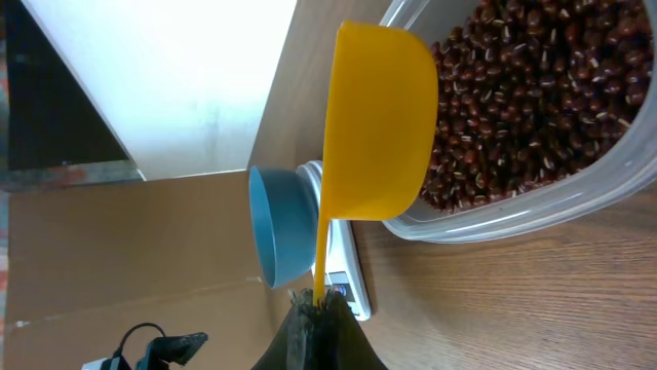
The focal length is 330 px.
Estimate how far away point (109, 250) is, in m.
1.102
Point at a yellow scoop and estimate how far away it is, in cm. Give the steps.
Position in the image: (382, 112)
Opposite edges: (323, 162), (424, 174)
Apparent size = sqrt((424 - 323)^2 + (174 - 162)^2) = 102 px
True size ≈ 3.1 cm
Distance = focal length * true size / apparent size = 330 * 3.1 / 102 = 10.0 cm
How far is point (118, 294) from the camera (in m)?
1.074
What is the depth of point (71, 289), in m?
1.041
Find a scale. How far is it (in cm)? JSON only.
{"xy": [343, 278], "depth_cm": 42.3}
